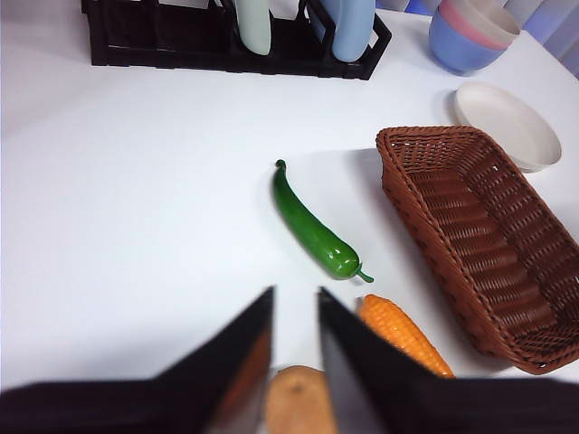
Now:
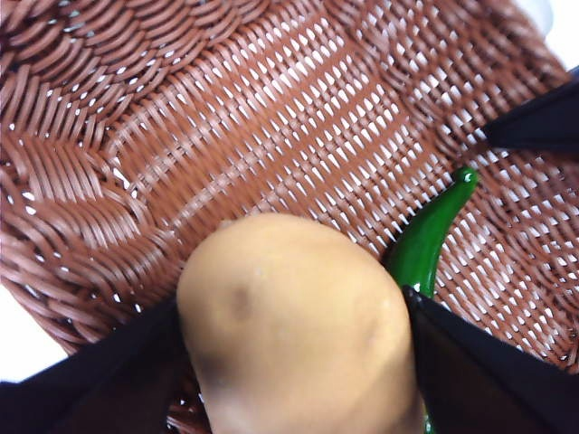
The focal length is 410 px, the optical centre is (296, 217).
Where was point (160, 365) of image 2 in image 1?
on the gripper
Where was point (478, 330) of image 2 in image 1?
on the gripper
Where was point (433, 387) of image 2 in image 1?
on the gripper
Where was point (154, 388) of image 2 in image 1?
on the gripper
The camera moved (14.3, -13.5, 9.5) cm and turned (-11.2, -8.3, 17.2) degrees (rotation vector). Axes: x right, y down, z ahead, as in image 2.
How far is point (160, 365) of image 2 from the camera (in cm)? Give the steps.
In image 1: it moves with the camera, so can't triangulate
Depth by eye ≈ 10.4 cm
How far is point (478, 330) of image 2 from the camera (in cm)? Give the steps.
In image 1: it moves with the camera, so can't triangulate
Depth by eye ≈ 9.9 cm
